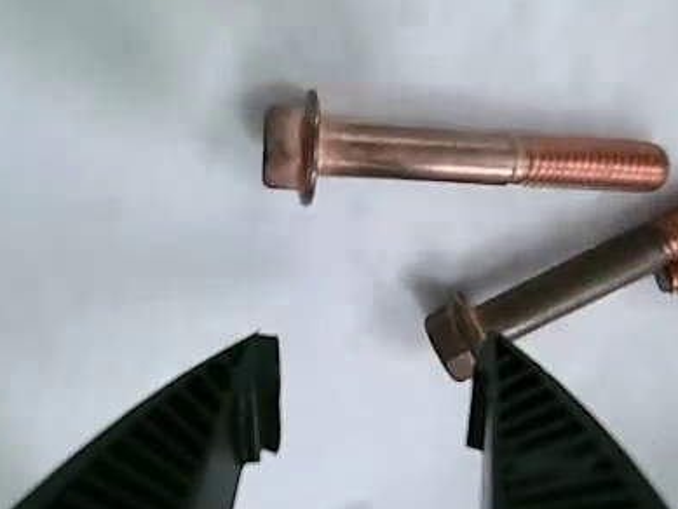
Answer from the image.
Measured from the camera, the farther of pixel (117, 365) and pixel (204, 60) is pixel (117, 365).
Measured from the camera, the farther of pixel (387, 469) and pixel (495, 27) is pixel (387, 469).
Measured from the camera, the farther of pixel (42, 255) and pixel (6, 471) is pixel (6, 471).
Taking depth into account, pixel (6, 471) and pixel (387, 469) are 9.4 centimeters apart.
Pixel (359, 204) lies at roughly 16.0 centimeters from the camera.
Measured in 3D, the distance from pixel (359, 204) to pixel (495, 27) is 4.3 centimeters.
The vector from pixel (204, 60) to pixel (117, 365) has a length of 7.4 centimeters.
